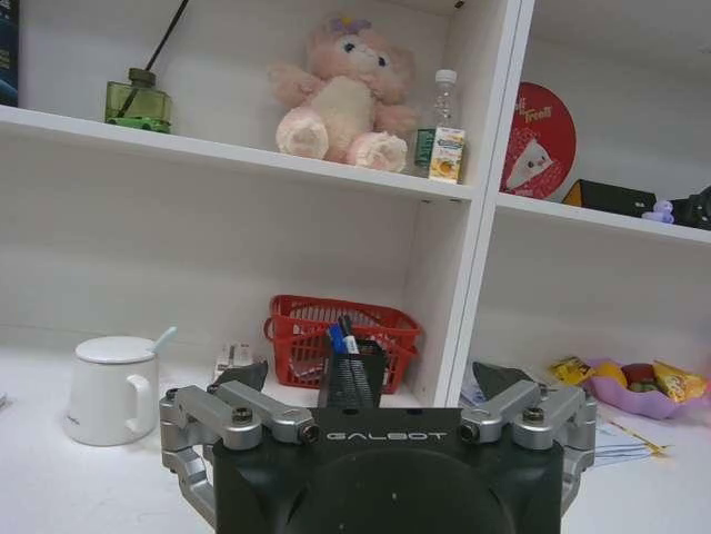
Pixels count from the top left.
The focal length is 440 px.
Q1. Find the depth of the blue pen at <337, 337>. Answer in inches. Roughly is fine. Answer in JSON.
A1. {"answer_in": 23}

Q2. Find the depth of the surface at <133, 183>. Answer in inches. Roughly is fine. Answer in JSON.
A2. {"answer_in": 30}

Q3. Find the depth of the surface at <293, 125>. Answer in inches. Roughly is fine. Answer in JSON.
A3. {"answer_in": 23}

